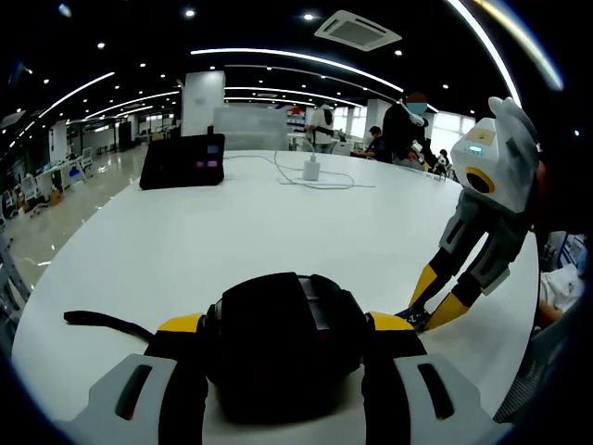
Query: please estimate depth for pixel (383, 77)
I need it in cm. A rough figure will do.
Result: Around 337cm.
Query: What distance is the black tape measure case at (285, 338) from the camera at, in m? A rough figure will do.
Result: Around 0.07m.
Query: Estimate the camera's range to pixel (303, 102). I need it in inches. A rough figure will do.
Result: Around 204in.
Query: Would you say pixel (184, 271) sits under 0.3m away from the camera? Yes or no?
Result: Yes.
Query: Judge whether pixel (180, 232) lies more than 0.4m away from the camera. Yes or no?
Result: No.
